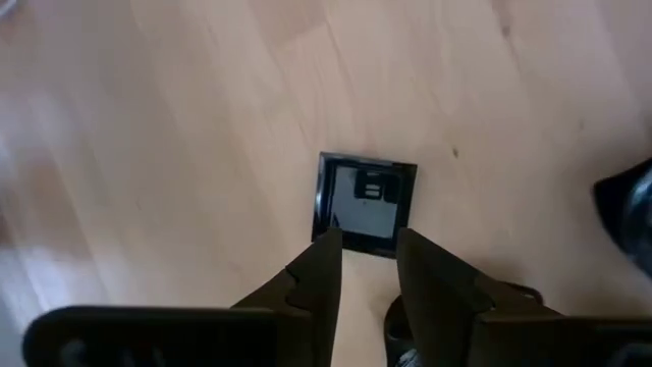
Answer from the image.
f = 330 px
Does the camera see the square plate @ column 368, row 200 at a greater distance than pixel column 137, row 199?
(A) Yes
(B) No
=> (B)
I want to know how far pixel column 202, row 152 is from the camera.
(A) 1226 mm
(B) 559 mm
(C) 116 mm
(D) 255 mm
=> (D)
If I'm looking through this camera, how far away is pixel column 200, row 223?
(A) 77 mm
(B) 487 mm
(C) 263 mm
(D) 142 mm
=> (C)
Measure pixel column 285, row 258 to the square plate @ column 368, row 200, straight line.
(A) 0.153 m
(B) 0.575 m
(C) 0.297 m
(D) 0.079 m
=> (D)
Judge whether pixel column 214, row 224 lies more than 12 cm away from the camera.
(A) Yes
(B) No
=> (A)
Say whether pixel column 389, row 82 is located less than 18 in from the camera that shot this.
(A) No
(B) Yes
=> (B)
